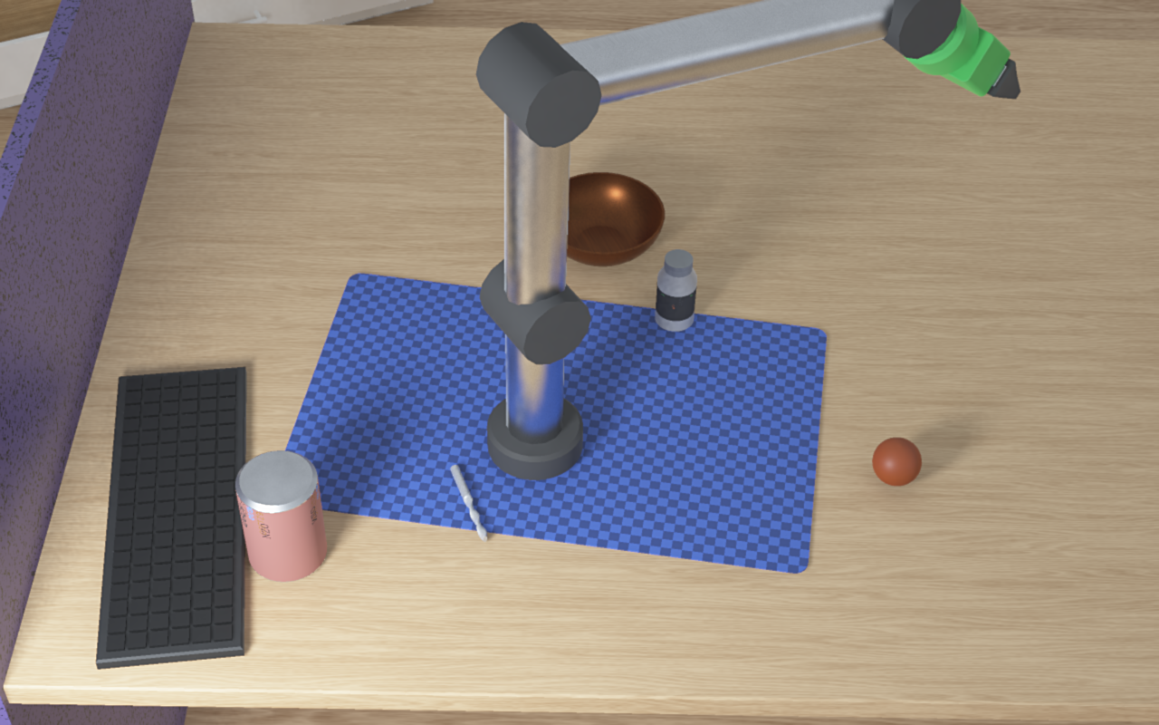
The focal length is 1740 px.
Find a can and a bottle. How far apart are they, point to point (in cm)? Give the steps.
Can: pixel (282, 516), depth ≈ 156.1 cm
Bottle: pixel (675, 292), depth ≈ 183.4 cm
Difference across the image ≈ 42.5 cm
Depth difference = 183.4 - 156.1 = 27.3 cm
Total distance = √(difference across the image² + depth difference²) = √(42.5² + 27.3²) = 50.5 cm
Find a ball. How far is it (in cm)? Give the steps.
Location: (896, 461)
Edges: (872, 461), (921, 461)
Size in the image = 921 - 872 = 49 px
True size ≈ 4.7 cm
Distance = focal length × true size / size in the image = 1740 × 4.7 / 49 = 166.9 cm
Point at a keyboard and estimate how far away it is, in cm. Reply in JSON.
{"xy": [175, 521], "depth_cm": 166.4}
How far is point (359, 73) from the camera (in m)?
2.194
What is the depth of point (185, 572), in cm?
161.8
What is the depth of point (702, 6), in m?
3.478
